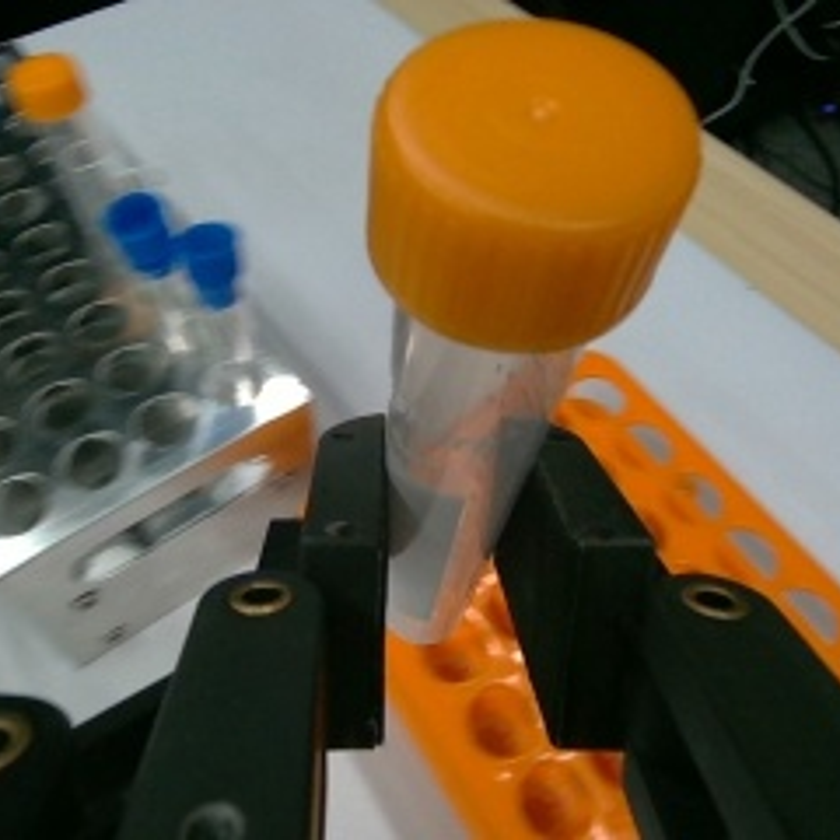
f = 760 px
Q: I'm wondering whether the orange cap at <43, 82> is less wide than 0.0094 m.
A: no
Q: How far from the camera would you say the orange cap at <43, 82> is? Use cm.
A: 22.6 cm
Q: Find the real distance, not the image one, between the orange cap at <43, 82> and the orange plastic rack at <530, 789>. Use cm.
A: 24.1 cm
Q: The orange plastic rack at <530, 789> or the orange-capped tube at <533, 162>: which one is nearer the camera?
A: the orange-capped tube
